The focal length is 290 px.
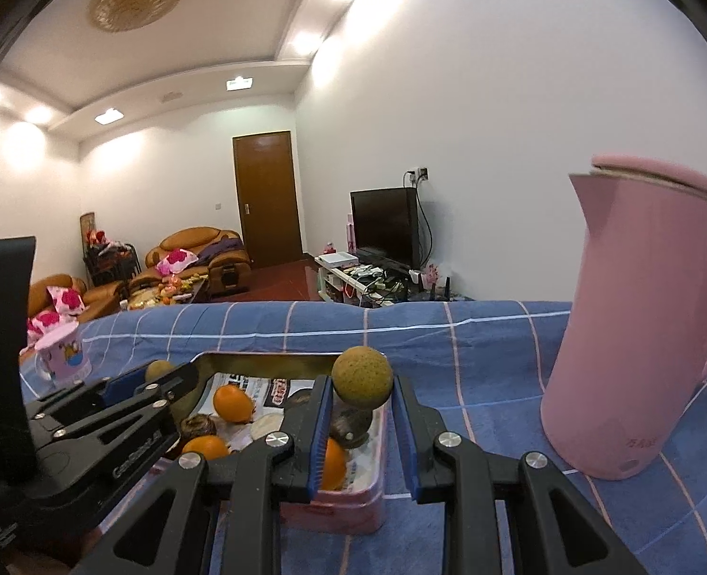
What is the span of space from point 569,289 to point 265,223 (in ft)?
13.320

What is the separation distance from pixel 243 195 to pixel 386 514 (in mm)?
4412

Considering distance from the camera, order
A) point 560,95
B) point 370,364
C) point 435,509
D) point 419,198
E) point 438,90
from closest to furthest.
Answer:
point 370,364 → point 435,509 → point 560,95 → point 438,90 → point 419,198

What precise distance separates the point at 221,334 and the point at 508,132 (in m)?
1.220

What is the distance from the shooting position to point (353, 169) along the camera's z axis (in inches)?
94.07

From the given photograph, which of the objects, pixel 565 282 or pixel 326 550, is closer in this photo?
pixel 326 550

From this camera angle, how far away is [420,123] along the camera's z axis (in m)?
1.451

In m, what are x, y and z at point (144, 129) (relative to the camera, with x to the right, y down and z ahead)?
(-3.130, -2.438, 3.057)

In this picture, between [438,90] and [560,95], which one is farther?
[438,90]

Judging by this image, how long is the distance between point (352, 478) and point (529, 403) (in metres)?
0.173

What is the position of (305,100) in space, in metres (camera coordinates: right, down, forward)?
(-0.665, -2.554, 3.364)

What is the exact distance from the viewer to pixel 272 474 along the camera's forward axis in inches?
2.40

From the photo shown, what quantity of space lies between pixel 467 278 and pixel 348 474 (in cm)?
134.3

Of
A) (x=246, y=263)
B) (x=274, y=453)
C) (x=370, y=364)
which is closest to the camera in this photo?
(x=274, y=453)

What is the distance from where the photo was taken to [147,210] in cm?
338.5

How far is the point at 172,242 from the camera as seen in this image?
10.912 ft

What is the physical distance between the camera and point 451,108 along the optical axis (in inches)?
47.19

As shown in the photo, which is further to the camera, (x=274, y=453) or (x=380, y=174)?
(x=380, y=174)

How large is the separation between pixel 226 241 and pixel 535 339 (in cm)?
367.0

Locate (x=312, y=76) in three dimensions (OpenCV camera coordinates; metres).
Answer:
(-0.528, -2.674, 2.954)

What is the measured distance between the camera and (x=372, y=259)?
1969 mm

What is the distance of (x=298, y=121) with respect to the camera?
378.9 cm

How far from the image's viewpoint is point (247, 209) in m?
4.030
